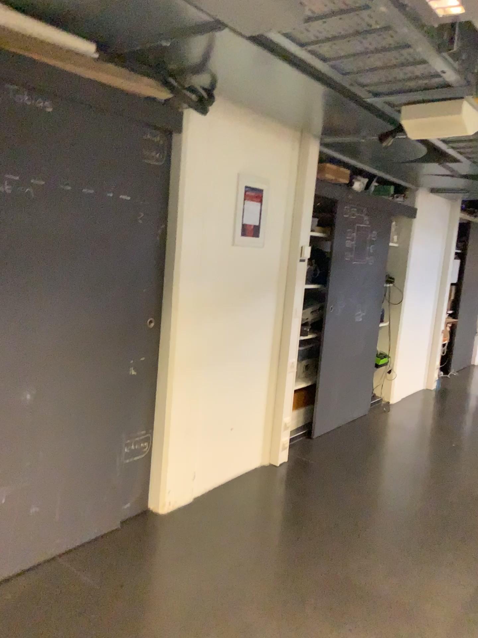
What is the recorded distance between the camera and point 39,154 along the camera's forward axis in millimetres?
2098

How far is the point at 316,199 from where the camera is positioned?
404 centimetres

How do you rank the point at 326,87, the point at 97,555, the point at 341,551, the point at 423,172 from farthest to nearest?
the point at 423,172, the point at 341,551, the point at 97,555, the point at 326,87

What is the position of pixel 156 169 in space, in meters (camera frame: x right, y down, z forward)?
(-0.41, -0.73, 2.61)

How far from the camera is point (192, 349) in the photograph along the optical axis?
2.92 m

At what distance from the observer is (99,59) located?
2051 mm

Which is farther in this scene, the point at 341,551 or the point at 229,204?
the point at 229,204

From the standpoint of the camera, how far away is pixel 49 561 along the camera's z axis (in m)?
2.39

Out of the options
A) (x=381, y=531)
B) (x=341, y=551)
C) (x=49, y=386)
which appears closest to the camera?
(x=49, y=386)

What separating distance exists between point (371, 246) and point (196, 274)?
2090mm

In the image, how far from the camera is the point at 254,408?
353 cm

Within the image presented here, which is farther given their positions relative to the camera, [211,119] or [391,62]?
[211,119]

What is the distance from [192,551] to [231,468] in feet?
2.84

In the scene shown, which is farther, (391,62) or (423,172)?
(423,172)

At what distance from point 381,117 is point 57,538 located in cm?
248

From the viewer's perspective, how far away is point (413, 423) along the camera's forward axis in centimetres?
498

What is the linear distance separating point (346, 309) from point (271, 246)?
4.26 ft

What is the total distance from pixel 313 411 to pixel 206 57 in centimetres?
297

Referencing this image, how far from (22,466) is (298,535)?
1.45 metres

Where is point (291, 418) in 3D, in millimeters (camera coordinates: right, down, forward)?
(403, 799, 4172)

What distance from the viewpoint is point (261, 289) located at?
338 cm

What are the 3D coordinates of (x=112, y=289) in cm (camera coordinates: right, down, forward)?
(-60, -13, 248)

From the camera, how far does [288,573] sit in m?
2.47
